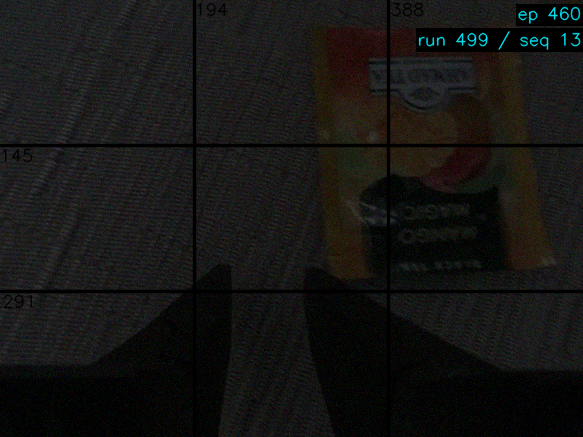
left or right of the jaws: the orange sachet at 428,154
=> right
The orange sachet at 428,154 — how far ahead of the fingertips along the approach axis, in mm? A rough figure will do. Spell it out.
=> twenty-two millimetres
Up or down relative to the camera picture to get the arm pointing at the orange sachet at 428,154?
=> up
